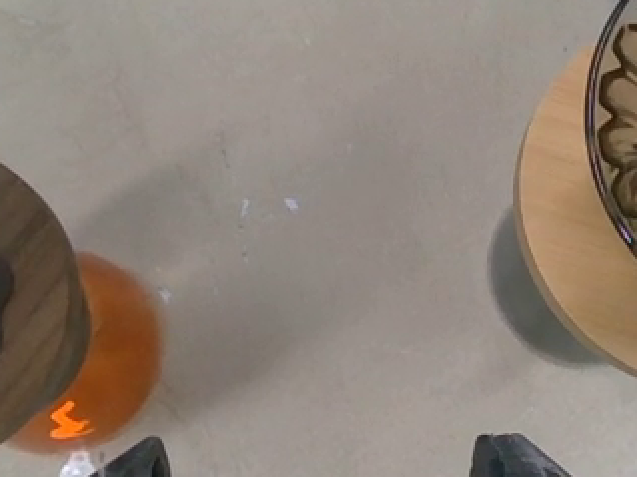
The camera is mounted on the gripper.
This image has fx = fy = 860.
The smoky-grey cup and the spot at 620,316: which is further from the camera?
the smoky-grey cup

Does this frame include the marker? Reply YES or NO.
NO

